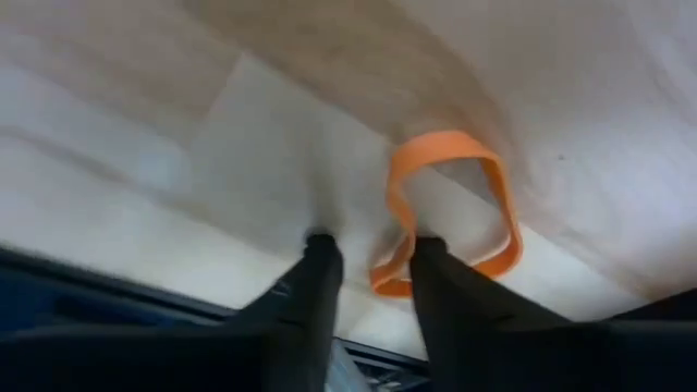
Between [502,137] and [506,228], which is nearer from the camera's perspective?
[502,137]

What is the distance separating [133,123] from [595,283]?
14.5 cm

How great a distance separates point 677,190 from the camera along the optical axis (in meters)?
0.09

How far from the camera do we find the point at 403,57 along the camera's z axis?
0.06 metres

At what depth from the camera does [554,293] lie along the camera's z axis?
0.13m

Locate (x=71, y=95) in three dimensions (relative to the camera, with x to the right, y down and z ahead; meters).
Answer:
(-0.051, -0.018, 0.065)

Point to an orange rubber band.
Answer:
(449, 207)

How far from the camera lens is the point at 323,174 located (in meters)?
0.08

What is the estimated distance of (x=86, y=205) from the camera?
8.9 cm

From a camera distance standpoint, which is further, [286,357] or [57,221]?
[57,221]

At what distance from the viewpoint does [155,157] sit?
7.6 centimetres

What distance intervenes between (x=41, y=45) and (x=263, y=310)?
5.8 cm

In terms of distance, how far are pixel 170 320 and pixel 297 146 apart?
8.8cm

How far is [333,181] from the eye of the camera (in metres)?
0.08

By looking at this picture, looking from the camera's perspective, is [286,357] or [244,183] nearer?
[286,357]

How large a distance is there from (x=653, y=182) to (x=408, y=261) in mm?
64

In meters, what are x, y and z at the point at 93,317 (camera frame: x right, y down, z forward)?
(-0.085, 0.041, 0.117)

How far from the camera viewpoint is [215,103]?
0.218ft
